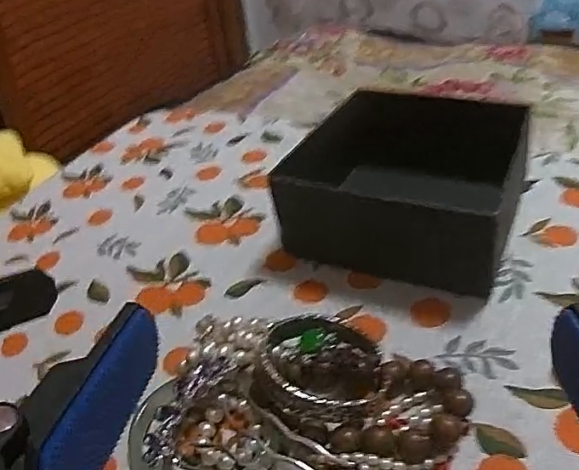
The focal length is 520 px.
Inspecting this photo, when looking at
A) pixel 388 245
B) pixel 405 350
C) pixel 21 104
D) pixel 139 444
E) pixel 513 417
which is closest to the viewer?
pixel 513 417

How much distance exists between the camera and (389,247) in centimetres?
27.2

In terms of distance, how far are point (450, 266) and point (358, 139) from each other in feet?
0.486

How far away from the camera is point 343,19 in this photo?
220.3cm

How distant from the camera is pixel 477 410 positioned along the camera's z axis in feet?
0.696

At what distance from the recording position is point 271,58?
142.9 centimetres

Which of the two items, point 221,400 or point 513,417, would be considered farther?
point 221,400

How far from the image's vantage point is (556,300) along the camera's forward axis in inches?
9.83

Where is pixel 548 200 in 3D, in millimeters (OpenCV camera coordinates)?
(170, -20, 316)

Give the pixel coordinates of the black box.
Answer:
[400, 184]

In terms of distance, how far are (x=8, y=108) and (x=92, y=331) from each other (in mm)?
774

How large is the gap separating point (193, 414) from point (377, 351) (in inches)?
3.55

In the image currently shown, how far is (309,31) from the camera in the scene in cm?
152.6

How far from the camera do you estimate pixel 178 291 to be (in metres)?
0.311

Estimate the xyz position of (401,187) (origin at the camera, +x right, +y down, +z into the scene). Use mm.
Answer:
(78, -33, 358)

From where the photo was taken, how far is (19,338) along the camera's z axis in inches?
11.63

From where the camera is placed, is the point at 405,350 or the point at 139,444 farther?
the point at 405,350

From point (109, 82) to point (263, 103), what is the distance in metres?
0.360
